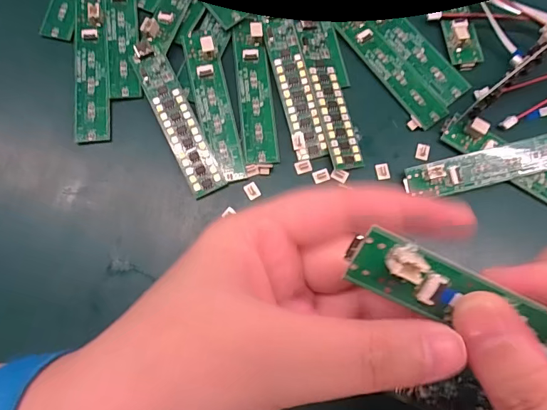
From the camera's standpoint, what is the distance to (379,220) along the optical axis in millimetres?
132

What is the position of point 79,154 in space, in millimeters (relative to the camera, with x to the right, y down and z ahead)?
(-98, -25, 211)

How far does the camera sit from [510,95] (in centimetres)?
21.6

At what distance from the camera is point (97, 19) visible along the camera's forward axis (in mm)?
223

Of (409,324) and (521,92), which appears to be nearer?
(409,324)

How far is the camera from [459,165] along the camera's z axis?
20.6 cm

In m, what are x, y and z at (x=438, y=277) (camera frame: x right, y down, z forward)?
(0.045, 0.020, 0.115)

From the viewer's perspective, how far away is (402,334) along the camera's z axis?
0.107 m

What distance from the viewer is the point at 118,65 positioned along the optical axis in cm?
21.9

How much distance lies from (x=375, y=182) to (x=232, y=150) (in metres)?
0.074

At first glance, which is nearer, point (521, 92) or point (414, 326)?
point (414, 326)

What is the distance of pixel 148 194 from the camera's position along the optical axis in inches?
8.11

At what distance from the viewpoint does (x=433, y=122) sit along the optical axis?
217 millimetres

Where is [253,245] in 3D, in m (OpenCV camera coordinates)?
(-0.006, 0.012, 0.127)

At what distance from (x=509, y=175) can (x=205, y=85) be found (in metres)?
0.159

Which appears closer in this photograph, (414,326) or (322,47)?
(414,326)

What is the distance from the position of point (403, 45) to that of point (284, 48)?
65 mm

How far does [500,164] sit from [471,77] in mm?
51

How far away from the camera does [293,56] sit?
21.9 cm

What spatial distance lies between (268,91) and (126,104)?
0.244 ft

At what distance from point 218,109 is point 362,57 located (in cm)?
8.3
